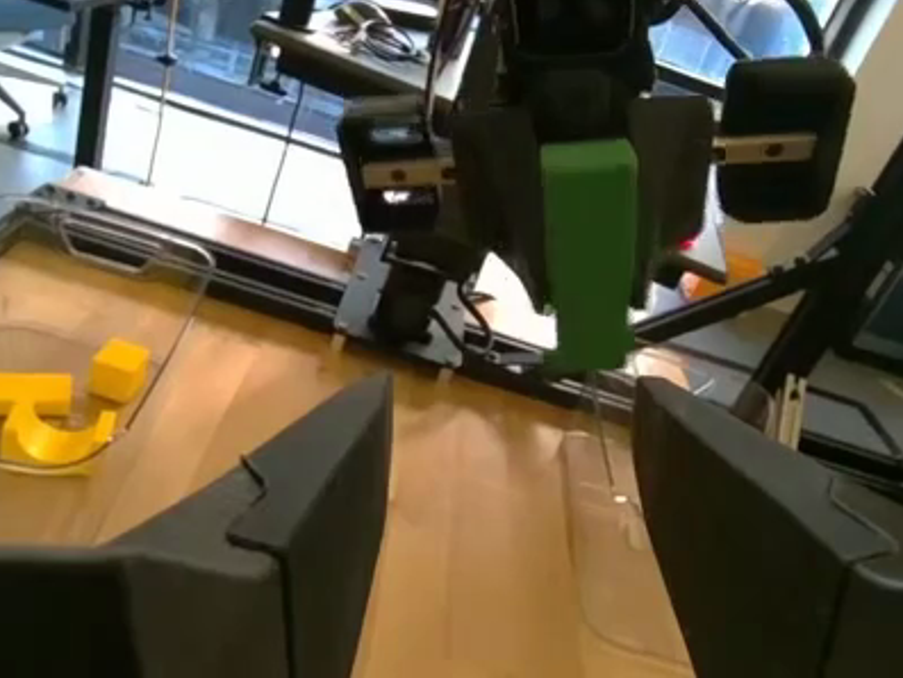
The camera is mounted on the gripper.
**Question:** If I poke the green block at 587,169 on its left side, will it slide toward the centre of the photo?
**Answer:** No.

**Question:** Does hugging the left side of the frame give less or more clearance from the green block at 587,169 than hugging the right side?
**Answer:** More.

